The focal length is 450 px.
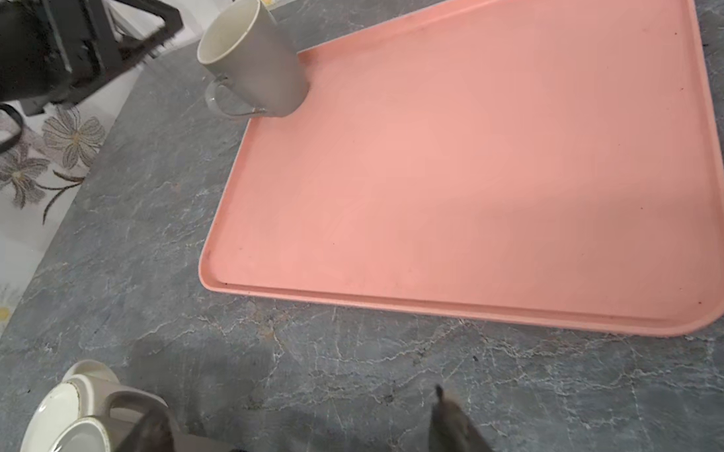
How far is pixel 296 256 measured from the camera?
0.380m

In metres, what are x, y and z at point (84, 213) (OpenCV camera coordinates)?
(-0.422, -0.017, 0.628)

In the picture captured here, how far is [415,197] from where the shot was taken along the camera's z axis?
0.347m

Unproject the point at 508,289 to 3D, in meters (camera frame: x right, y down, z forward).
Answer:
(0.084, 0.034, 0.288)

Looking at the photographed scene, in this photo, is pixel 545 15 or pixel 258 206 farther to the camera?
pixel 258 206

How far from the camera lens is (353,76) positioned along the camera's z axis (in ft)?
1.450

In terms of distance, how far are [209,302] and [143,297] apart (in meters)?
0.108

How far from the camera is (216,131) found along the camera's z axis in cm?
53.7

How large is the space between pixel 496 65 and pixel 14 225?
2.350 ft

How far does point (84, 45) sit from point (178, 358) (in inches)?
10.49

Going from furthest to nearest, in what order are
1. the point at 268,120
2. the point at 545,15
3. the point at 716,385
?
the point at 268,120 > the point at 545,15 > the point at 716,385

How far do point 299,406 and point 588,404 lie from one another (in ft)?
0.573

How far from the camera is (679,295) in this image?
248 millimetres

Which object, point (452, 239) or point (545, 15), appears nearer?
point (452, 239)

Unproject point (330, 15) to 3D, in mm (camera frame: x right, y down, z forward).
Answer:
(-38, -239, 519)

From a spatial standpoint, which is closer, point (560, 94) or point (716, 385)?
point (716, 385)

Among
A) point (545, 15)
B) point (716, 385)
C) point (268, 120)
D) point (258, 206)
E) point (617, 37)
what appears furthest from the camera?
point (268, 120)

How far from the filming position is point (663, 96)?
29.1 centimetres

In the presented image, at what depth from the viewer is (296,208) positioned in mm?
403

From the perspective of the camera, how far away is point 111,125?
76.6 centimetres

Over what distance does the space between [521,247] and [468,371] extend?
0.251 feet

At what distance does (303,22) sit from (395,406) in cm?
43.7

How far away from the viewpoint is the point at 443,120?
0.364 metres
